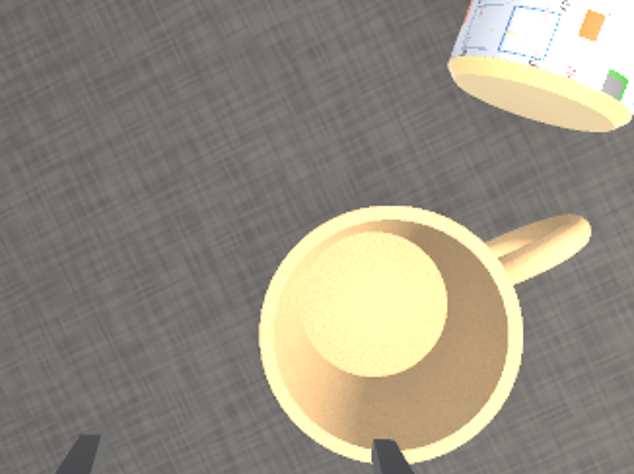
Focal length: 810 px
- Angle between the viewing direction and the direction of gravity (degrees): 2
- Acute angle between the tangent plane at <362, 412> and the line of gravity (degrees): 4
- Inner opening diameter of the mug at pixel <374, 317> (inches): 2.8
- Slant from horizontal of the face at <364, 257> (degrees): 0
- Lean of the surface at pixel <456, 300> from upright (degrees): 11
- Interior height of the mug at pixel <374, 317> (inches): 3.1
